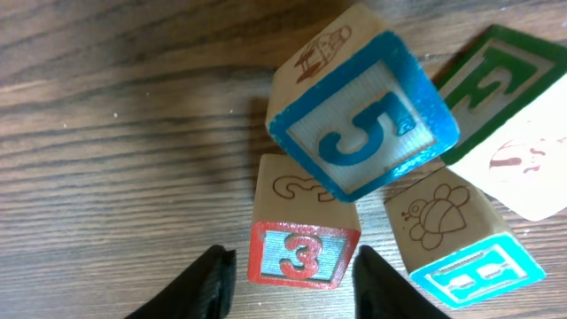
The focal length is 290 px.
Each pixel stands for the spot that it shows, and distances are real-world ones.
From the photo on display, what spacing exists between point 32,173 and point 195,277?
0.09 m

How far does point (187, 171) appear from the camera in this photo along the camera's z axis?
10.5 centimetres

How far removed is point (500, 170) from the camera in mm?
63

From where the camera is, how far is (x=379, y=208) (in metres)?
0.11

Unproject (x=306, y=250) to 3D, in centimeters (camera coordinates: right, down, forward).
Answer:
(0.6, 2.5, 8.1)

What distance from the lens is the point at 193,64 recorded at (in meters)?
0.08

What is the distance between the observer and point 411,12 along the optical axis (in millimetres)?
72

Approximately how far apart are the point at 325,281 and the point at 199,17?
8.5 centimetres

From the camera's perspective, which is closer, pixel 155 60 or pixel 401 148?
pixel 401 148

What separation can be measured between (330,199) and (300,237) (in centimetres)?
1.4

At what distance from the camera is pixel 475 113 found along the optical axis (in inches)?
2.53

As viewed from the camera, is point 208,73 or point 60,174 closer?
point 208,73

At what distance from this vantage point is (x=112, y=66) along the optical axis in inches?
3.26

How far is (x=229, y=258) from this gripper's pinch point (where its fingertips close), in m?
0.02

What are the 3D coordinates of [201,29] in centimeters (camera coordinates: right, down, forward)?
(-2.2, -3.5, 7.6)

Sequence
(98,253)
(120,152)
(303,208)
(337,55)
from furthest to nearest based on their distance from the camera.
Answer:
(98,253)
(120,152)
(303,208)
(337,55)

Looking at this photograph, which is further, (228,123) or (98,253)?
(98,253)

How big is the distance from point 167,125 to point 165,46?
0.083 ft

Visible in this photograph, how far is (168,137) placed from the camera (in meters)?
0.10

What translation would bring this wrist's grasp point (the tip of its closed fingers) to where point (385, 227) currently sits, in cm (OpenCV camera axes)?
(4.3, -0.6, 2.5)

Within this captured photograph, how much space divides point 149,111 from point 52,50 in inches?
1.16

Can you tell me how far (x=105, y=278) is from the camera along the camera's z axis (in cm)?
14.9

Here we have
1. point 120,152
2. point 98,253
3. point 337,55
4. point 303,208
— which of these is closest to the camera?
point 337,55

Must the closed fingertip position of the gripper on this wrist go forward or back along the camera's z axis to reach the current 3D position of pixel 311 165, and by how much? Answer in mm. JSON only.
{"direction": "back", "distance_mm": 32}

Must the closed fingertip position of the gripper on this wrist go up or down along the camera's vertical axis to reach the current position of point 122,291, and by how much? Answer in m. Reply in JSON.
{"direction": "down", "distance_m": 0.038}

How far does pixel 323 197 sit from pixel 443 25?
2.18 inches

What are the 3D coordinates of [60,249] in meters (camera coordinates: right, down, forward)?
(-0.106, 0.042, 0.135)
